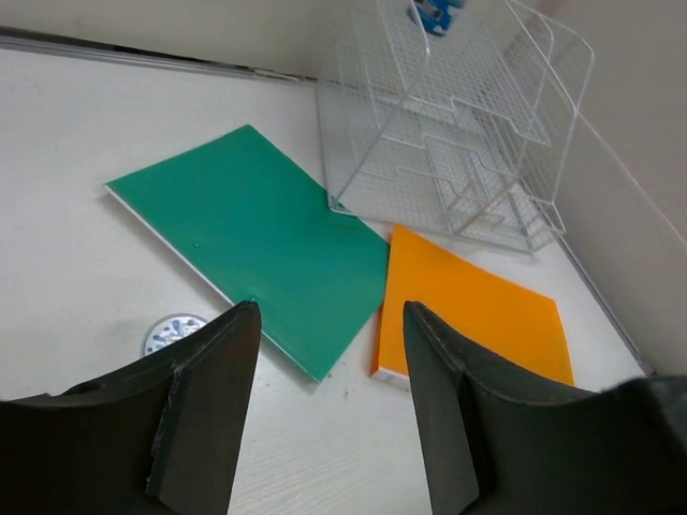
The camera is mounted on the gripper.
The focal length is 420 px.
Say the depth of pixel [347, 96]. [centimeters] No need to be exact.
61
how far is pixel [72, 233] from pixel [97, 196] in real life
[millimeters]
53
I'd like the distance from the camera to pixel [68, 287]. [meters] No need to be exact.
0.39
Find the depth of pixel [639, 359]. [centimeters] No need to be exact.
74
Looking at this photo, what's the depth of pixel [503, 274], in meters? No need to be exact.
0.69
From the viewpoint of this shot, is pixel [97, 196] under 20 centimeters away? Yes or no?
No.
